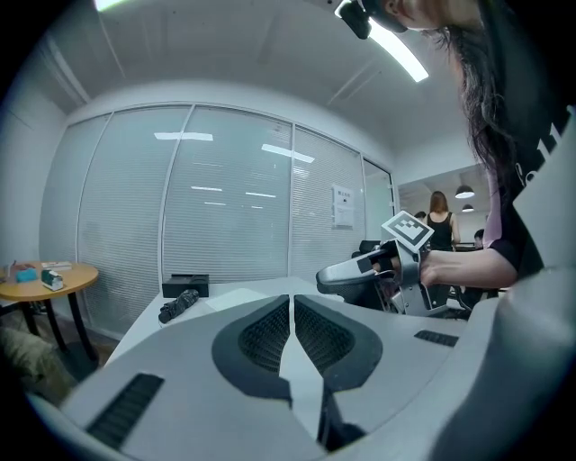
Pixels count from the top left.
In the real scene, the surface at (265, 190) and the surface at (287, 149) are separated by 19.2 inches, point to point.
Comparing the surface at (354, 221) and the surface at (287, 149), the smaller distance from the camera belongs to the surface at (287, 149).
The depth gap between the surface at (391, 258) and the farther surface at (265, 190) is 37.6 inches.
A string stretched from the surface at (353, 227) to the surface at (354, 221) would measure 2.6 inches.
As the crow flies, the surface at (173, 148) to the surface at (391, 258) is 57.0 inches.
Between the surface at (353, 227) and the surface at (173, 148), the one more in the foreground is the surface at (173, 148).
Looking through the camera, the surface at (240, 272) is about 39.8 inches away.
